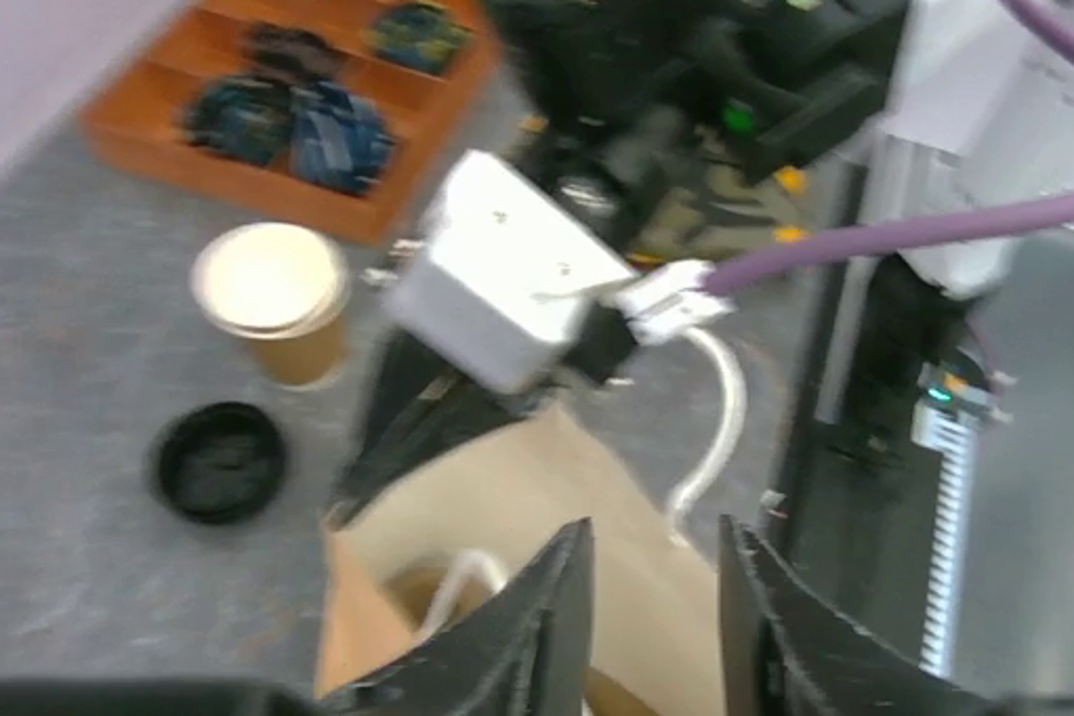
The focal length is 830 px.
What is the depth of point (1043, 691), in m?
0.601
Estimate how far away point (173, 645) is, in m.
0.524
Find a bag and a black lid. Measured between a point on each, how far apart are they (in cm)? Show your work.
Bag: pixel (488, 471), depth ≈ 38.5 cm
Black lid: pixel (217, 471), depth ≈ 57.2 cm
Offset across the image ≈ 23.0 cm
Depth offset = 57.2 − 38.5 = 18.7 cm
Distance = √(offset across the image² + depth offset²) = √(23.0² + 18.7²) = 29.6 cm
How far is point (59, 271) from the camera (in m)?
0.642
